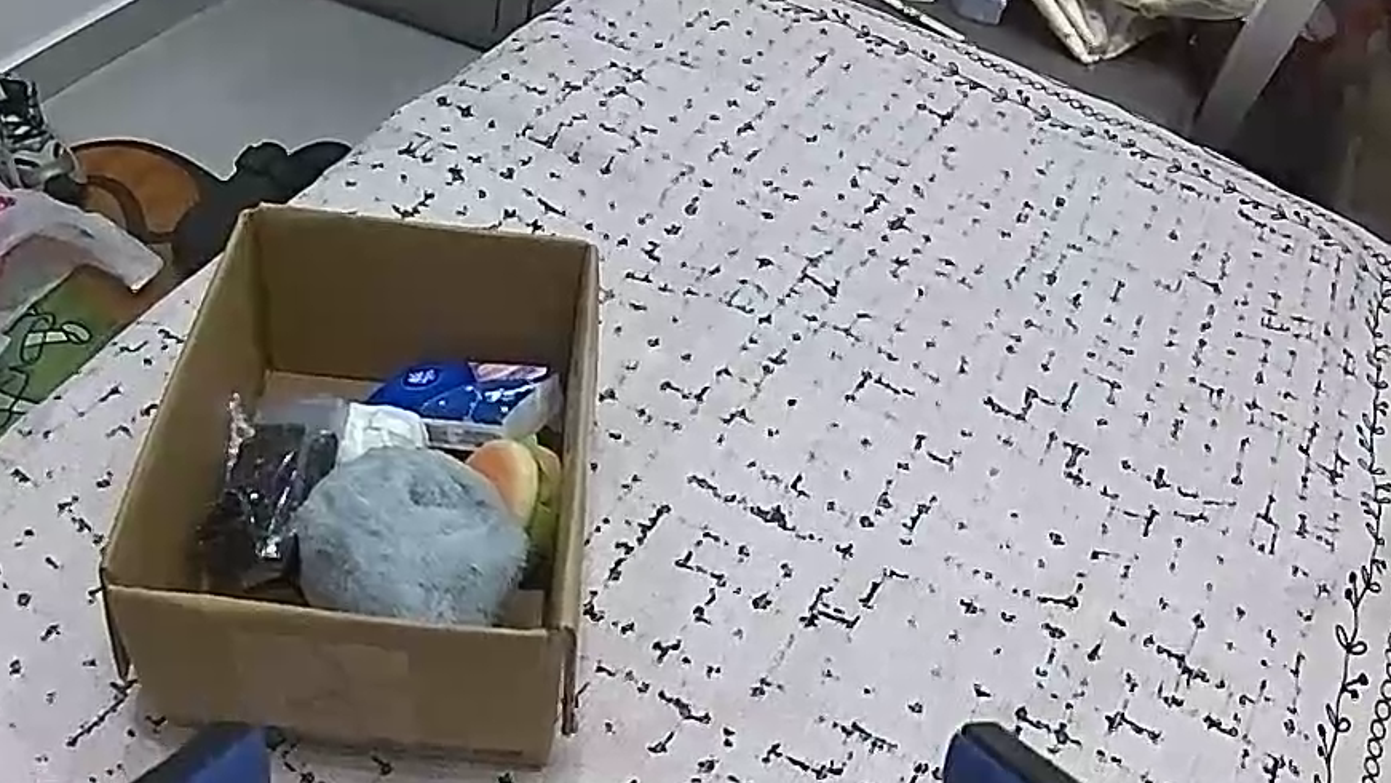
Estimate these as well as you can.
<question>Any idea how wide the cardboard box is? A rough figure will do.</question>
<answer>162 millimeters</answer>
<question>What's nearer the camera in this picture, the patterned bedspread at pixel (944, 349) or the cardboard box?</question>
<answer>the cardboard box</answer>
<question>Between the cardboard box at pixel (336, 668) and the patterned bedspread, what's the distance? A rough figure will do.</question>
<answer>369 millimeters</answer>
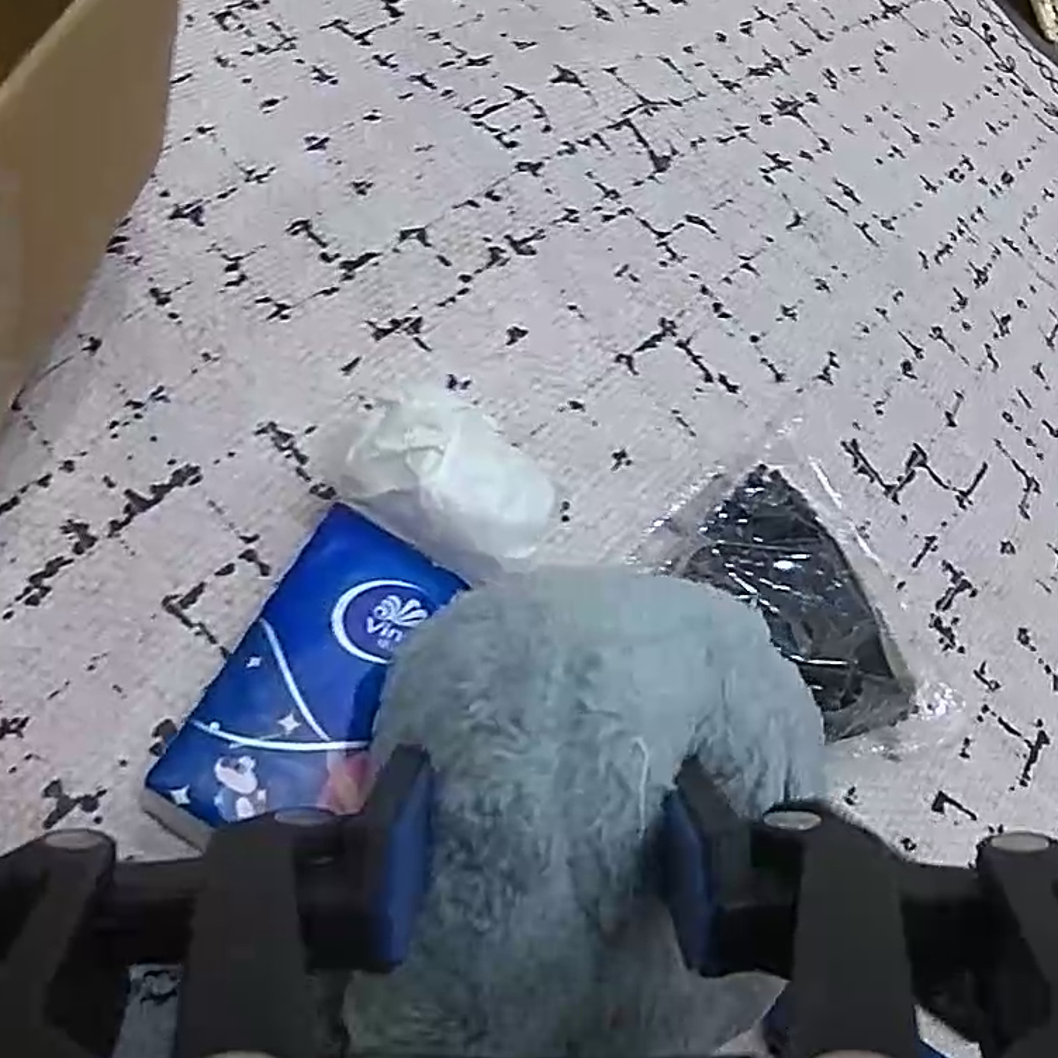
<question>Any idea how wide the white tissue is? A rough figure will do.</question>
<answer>27 millimeters</answer>
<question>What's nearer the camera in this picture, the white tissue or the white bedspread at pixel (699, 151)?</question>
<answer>the white tissue</answer>
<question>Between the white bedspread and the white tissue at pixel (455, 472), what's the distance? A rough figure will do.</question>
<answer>180 millimeters</answer>
